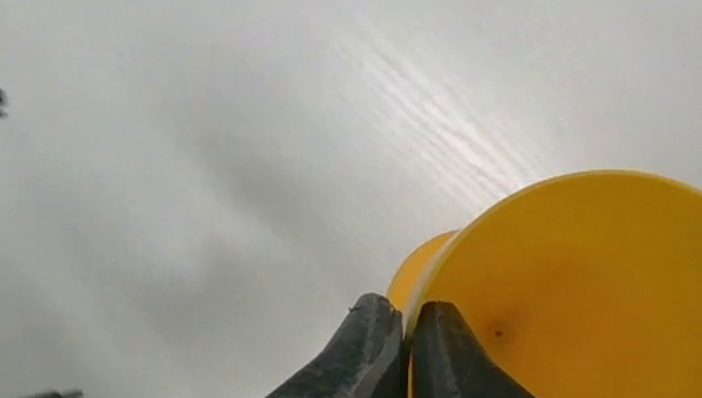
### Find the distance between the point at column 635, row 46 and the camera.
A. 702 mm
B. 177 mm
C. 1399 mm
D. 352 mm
D

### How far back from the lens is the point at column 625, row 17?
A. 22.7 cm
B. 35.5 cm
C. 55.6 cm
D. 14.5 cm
B

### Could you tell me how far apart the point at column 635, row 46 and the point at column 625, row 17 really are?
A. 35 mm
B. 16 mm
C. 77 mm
B

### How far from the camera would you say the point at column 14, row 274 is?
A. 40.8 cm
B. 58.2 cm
A

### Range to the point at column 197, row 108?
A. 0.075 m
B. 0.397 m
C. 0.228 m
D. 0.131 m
B

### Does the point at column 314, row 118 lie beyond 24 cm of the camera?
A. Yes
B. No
A

